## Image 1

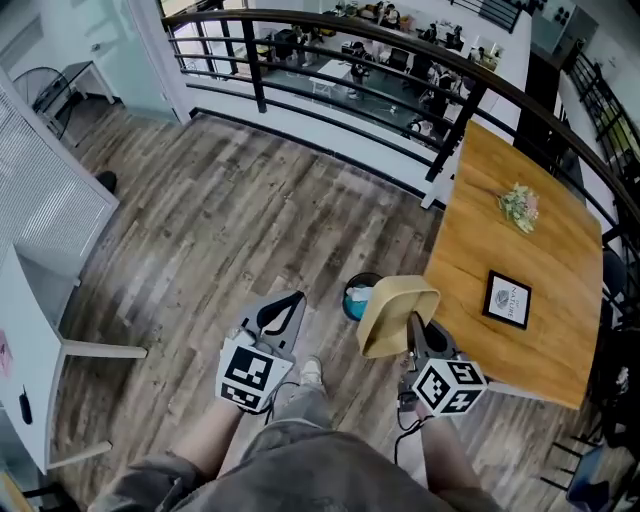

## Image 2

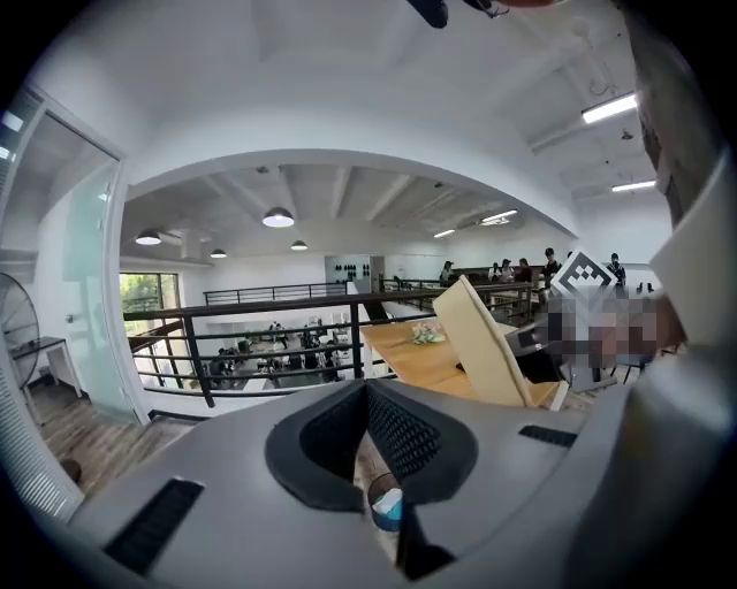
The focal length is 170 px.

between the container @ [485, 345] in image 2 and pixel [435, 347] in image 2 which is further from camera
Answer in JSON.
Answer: {"result": "pixel [435, 347] in image 2"}
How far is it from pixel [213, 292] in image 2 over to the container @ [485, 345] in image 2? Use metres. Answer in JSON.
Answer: {"result_m": 7.93}
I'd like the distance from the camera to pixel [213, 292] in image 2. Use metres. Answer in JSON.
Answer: {"result_m": 5.40}
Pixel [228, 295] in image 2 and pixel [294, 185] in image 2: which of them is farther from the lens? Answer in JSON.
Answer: {"result": "pixel [228, 295] in image 2"}
